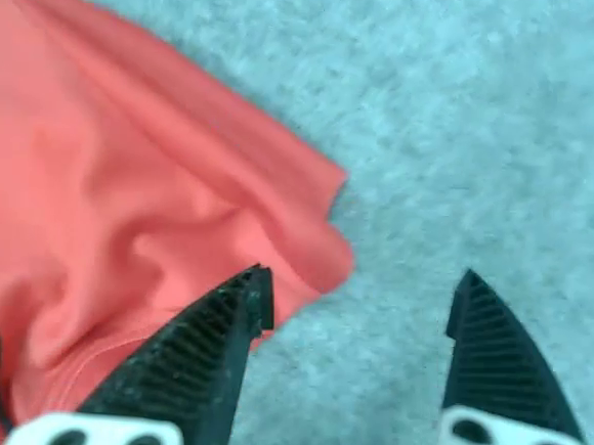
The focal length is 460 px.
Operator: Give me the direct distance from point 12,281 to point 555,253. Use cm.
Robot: Approx. 23.5 cm.
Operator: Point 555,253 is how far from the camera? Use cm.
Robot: Approx. 22.5 cm.
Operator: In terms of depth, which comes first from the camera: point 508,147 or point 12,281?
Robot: Point 12,281.
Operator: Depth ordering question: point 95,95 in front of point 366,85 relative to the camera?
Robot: Yes.
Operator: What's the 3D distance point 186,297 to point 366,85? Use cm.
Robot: Approx. 11.3 cm.
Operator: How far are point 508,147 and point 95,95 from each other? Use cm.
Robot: Approx. 17.4 cm.
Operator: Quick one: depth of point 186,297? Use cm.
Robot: Approx. 18.0 cm.
